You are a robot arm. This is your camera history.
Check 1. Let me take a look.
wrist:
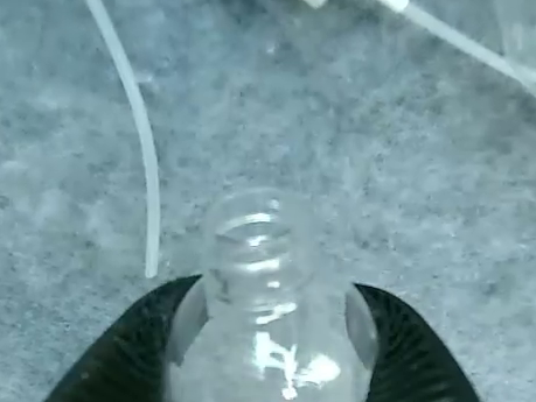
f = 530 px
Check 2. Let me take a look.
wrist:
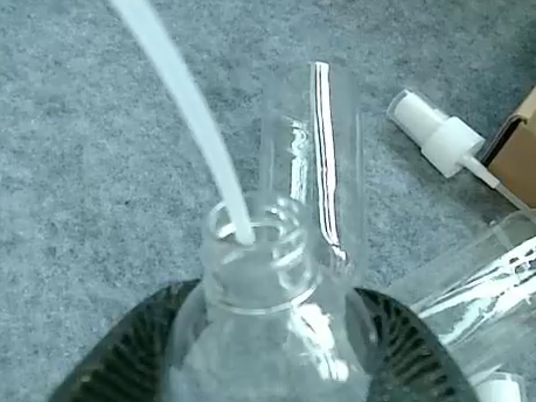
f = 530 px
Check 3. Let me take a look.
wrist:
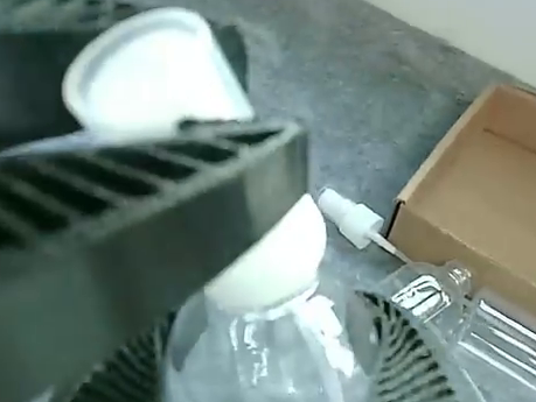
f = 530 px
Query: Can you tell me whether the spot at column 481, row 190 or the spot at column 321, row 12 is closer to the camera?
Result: The spot at column 481, row 190
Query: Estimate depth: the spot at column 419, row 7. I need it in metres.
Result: 0.487m
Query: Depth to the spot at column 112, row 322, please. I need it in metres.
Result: 0.055m
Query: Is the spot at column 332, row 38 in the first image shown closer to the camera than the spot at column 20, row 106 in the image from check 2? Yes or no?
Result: Yes
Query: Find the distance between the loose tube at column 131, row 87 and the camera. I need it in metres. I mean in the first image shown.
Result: 0.143m
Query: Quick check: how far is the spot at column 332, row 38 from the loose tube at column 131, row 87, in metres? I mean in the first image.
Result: 0.055m
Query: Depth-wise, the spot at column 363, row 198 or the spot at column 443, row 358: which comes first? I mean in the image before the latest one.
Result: The spot at column 443, row 358
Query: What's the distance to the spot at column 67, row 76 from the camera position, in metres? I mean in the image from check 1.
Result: 0.143m
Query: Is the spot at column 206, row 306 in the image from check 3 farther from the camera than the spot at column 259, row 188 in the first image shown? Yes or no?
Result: No
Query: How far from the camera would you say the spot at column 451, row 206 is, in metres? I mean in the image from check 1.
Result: 0.151m
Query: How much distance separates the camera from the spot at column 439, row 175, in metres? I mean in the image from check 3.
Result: 0.356m
